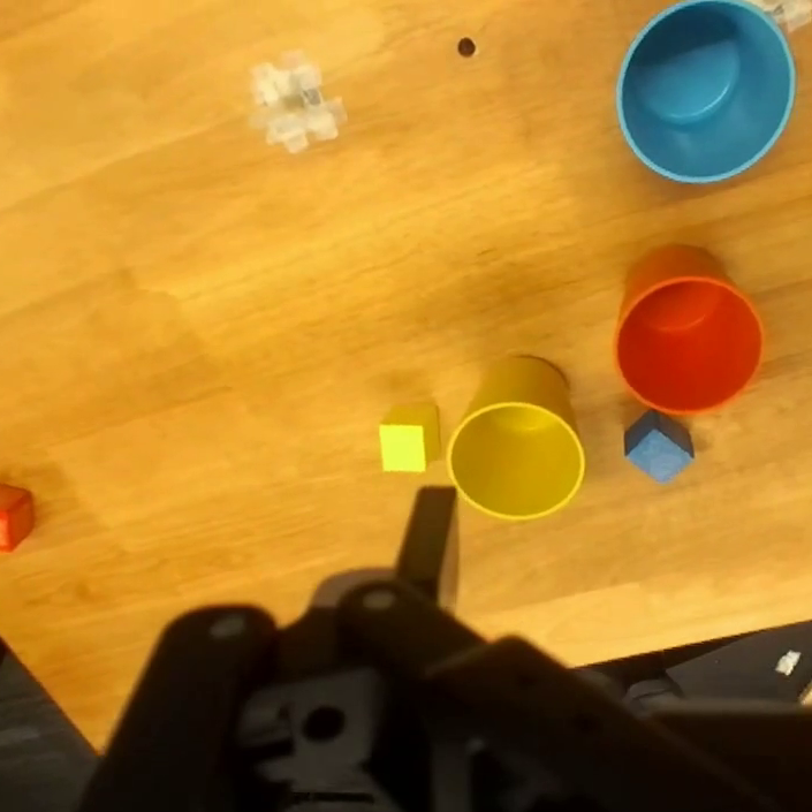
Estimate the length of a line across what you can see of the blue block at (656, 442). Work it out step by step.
Actual size: about 4.2 cm
Opposite edges: (635, 421), (682, 469)
Apparent size = sqrt((682 - 635)^2 + (469 - 421)^2) = 67 px
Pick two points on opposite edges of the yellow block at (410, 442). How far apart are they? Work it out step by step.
Actual size: about 4.3 cm
Opposite edges: (410, 404), (410, 471)
Apparent size = 471 - 404 = 67 px
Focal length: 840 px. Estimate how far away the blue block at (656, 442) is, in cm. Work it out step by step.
Depth = focal length * actual size / apparent size = 840 * 4.2 / 67 = 52.7 cm
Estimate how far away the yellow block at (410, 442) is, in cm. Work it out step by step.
Depth = focal length * actual size / apparent size = 840 * 4.3 / 67 = 53.9 cm
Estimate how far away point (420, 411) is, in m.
0.54
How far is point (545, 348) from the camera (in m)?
0.53
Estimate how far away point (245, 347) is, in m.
0.54
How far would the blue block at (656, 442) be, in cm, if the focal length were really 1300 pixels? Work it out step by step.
Depth = focal length * actual size / apparent size = 1300 * 4.2 / 67 = 81.5 cm
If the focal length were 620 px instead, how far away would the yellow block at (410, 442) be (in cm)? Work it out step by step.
Depth = focal length * actual size / apparent size = 620 * 4.3 / 67 = 39.8 cm
